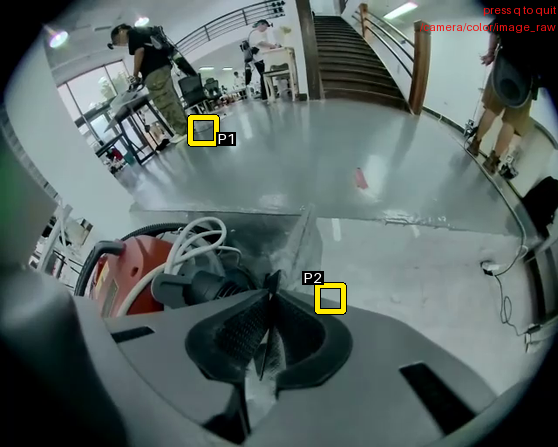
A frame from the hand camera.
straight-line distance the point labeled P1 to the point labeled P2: 1.68 m.
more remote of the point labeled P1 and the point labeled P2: The point labeled P1.
